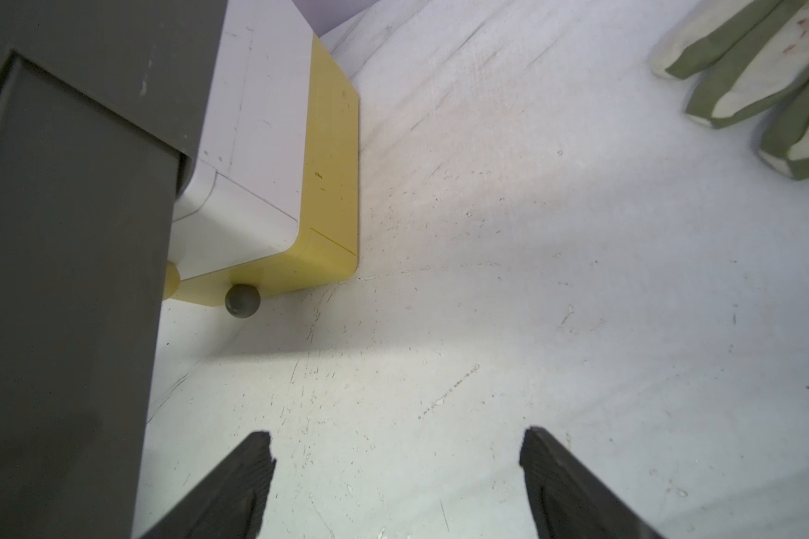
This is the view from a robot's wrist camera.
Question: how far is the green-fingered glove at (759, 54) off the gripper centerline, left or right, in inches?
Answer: Right: 8.0 in

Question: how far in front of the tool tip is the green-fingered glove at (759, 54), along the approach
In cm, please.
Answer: 14.4 cm

